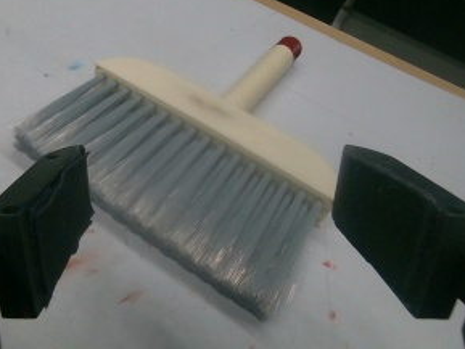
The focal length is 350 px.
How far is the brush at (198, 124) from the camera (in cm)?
20.4
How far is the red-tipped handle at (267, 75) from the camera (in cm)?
27.2
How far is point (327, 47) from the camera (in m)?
0.37
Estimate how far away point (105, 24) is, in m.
0.30
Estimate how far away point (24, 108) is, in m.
0.20
